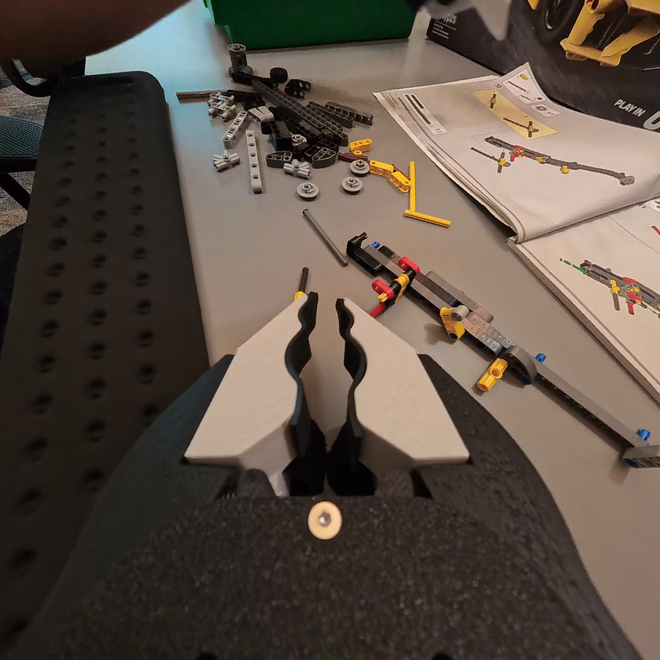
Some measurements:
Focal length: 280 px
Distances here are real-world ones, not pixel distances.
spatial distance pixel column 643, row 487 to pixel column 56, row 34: 0.527 meters
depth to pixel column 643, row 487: 0.150 meters
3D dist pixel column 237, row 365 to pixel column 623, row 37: 0.496 meters
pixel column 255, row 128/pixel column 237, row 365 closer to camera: pixel column 237, row 365
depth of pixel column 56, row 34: 0.232 meters
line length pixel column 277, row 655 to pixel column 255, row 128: 0.363 meters
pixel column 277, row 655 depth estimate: 0.036 meters
